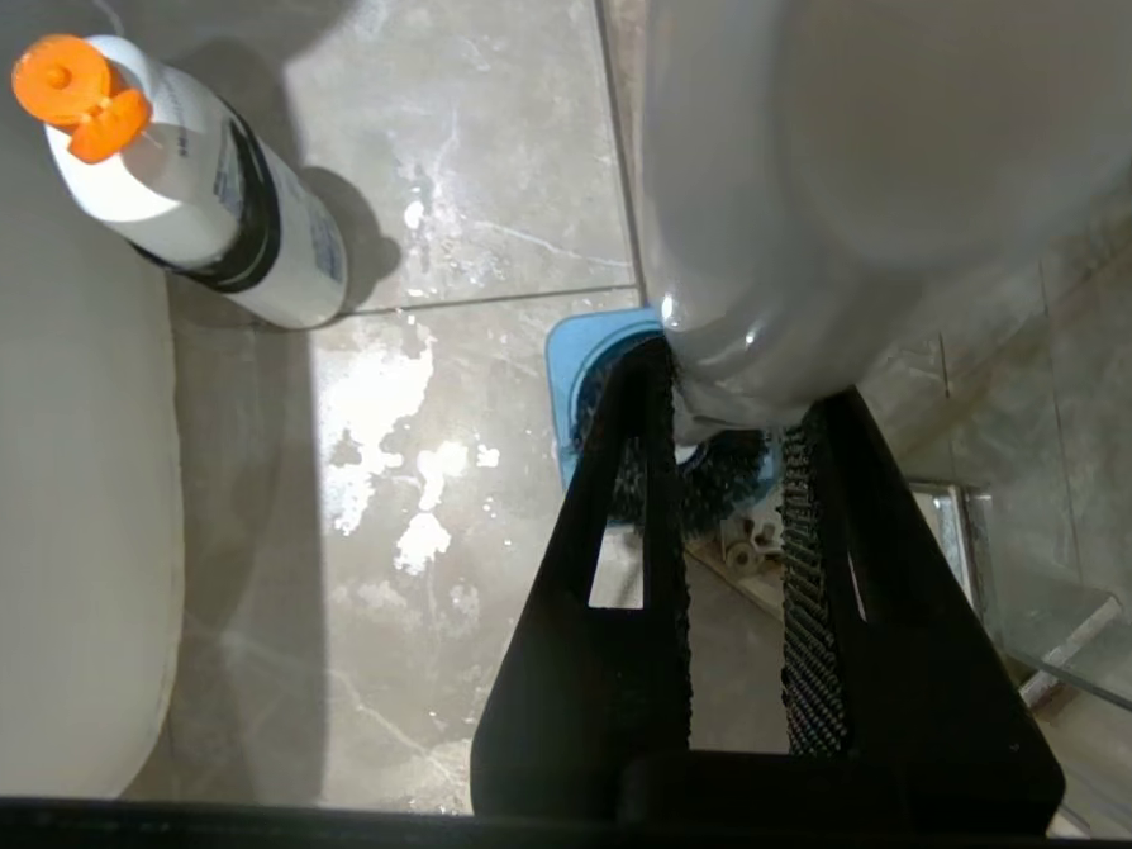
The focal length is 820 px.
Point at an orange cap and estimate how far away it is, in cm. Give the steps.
Pixel: (65, 81)
Edge pixels: (50, 125), (109, 64)
Size in the image = √((109 − 50)² + (125 − 64)²) = 85 px
True size ≈ 2.9 cm
Depth = focal length × true size ÷ size in the image = 820 × 2.9 ÷ 85 = 28.0 cm
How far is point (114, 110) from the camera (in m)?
0.270
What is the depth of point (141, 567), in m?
0.471
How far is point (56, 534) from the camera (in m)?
0.399
